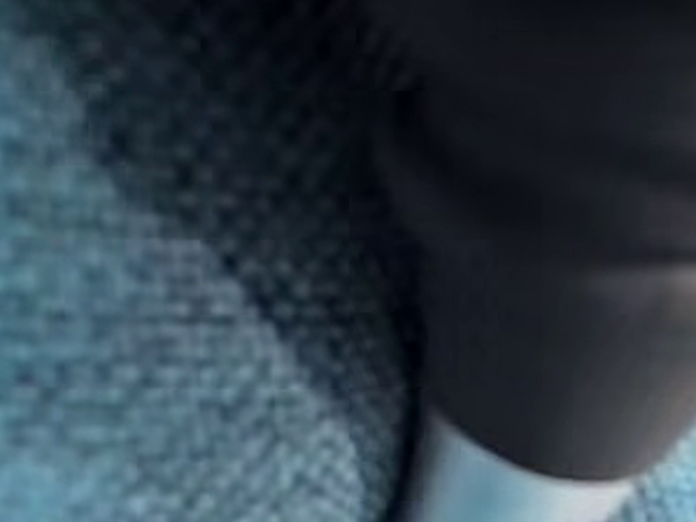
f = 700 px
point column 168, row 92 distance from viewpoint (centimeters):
6.0
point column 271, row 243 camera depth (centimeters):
6.2
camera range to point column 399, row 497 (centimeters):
7.0
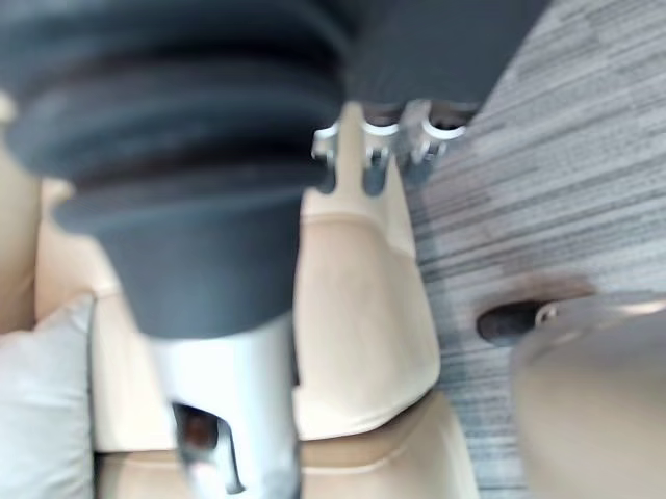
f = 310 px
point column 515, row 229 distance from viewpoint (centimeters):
54.2
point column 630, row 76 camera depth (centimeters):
50.1
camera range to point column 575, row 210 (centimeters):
50.7
